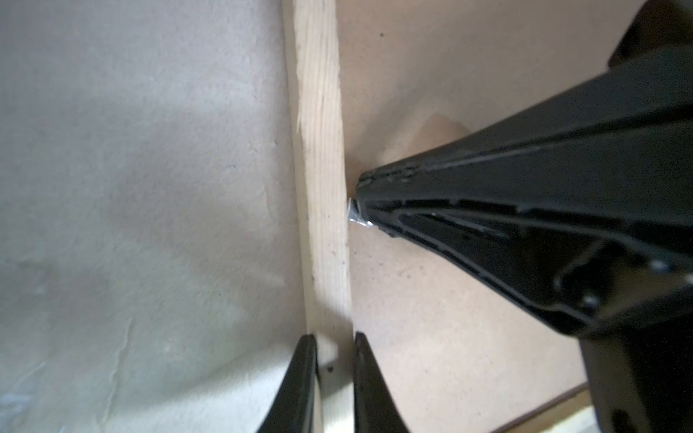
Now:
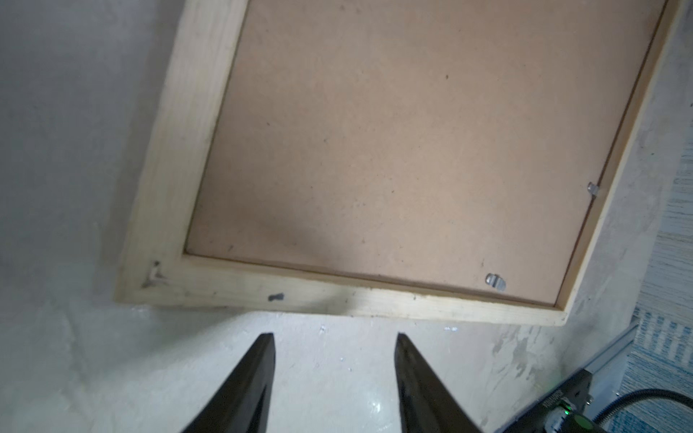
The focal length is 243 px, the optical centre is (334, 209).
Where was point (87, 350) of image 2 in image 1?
out of view
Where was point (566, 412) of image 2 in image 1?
out of view
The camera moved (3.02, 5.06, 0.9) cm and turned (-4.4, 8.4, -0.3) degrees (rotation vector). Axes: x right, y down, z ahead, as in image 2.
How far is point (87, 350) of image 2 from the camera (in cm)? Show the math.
Same point in image 1: out of view, so can't triangulate
Depth by eye ≈ 8.7 cm
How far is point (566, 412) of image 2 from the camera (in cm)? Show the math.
Same point in image 1: out of view, so can't triangulate
Depth by eye ≈ 29.0 cm
